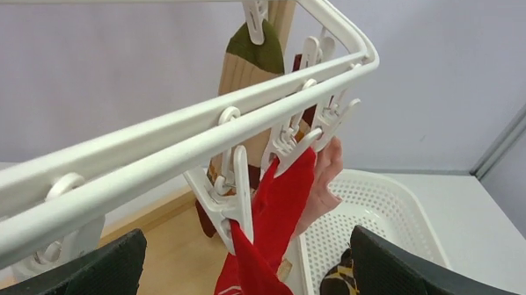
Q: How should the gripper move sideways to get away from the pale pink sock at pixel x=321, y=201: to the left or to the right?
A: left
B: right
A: A
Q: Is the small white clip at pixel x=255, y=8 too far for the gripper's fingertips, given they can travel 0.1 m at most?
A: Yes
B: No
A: A
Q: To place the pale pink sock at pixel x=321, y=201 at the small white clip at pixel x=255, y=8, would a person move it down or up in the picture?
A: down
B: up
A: B
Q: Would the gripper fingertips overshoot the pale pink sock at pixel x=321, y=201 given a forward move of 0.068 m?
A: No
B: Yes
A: A
